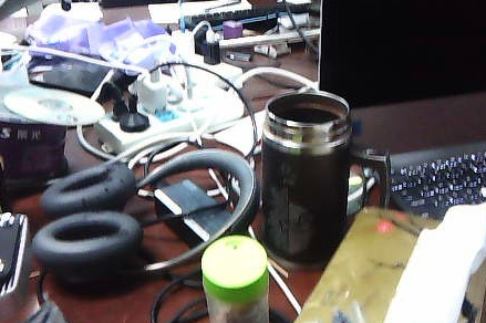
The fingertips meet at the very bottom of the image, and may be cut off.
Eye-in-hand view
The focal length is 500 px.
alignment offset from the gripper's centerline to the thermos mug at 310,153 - 6.4 cm to the right and 16.3 cm down
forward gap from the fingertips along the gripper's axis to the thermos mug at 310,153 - 29.0 cm
